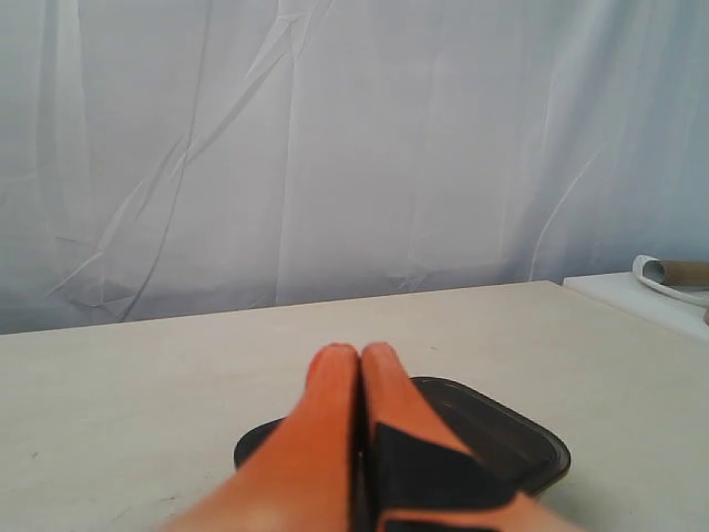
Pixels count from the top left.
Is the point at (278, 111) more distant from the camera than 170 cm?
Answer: no
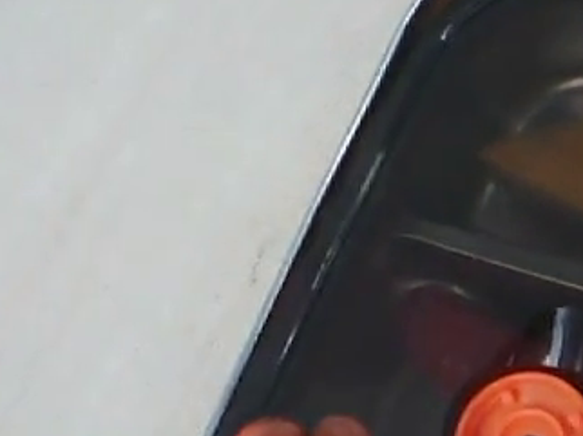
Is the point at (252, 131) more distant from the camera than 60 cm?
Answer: no
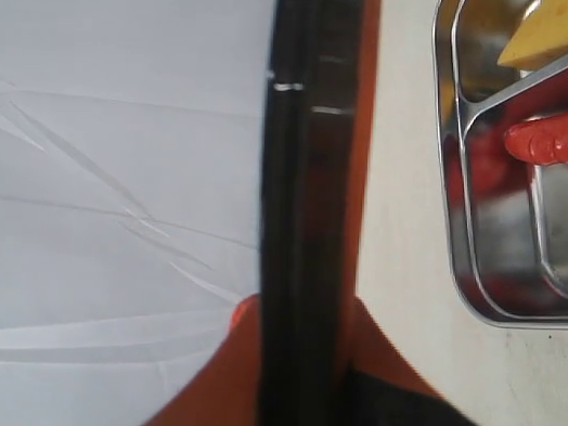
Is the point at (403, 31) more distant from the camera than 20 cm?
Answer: yes
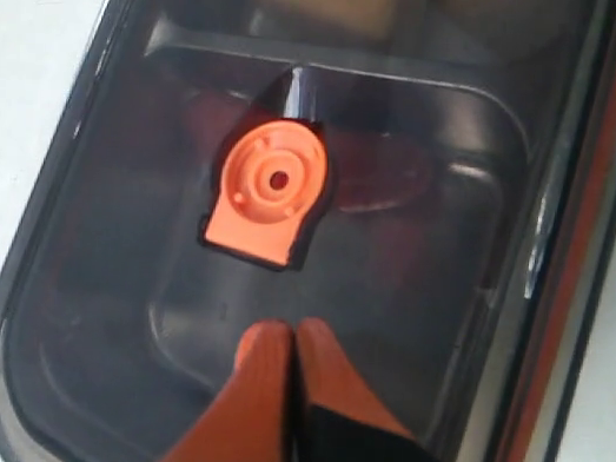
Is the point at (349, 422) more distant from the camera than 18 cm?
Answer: no
